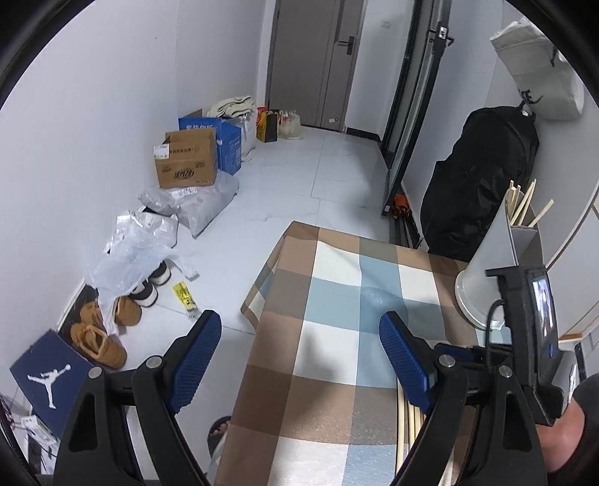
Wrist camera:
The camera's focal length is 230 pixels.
How far back from the lens is the spot at 231,113? Tell me briefly.
Answer: 105.3 cm.
Quick one: depth of the spot at 346,92? Answer in a sentence.
Answer: It's 181.8 cm away.
How far does the camera sit from the spot at 414,376? Answer in a sentence.
Answer: It's 6.8 cm away.
